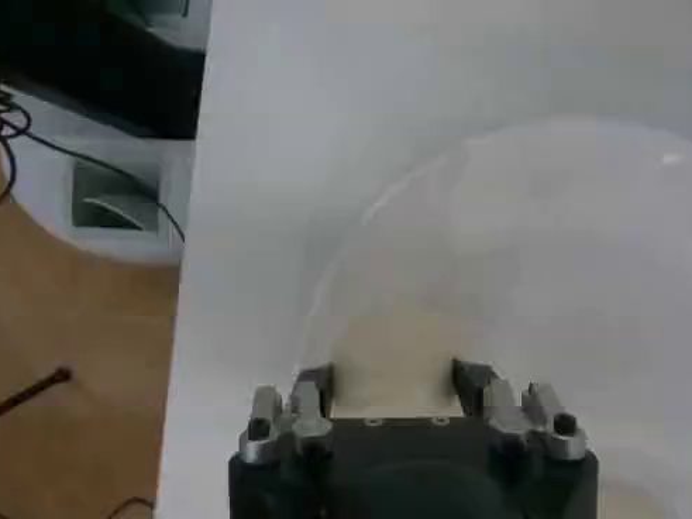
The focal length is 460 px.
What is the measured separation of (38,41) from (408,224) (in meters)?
0.626

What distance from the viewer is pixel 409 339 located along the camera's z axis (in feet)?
0.650

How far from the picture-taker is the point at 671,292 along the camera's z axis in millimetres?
250

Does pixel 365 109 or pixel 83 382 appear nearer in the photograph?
pixel 365 109

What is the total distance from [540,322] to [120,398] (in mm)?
1027

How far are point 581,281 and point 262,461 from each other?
0.212 meters

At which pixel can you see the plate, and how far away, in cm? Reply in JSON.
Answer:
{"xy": [596, 267], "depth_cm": 25.6}

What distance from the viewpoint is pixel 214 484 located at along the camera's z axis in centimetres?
27.2

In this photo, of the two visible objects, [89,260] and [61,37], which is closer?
[61,37]

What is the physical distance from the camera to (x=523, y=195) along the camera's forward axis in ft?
0.842

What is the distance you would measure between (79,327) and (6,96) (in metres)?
0.581

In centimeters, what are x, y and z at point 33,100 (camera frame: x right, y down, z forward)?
(-55.5, -28.2, 84.8)

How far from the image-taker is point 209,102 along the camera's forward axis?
0.303m

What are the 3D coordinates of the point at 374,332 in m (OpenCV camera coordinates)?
(0.013, 0.031, 0.199)

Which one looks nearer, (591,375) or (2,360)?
(591,375)

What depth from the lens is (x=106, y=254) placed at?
0.880 meters

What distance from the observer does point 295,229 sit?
11.25 inches

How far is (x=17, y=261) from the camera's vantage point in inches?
43.81
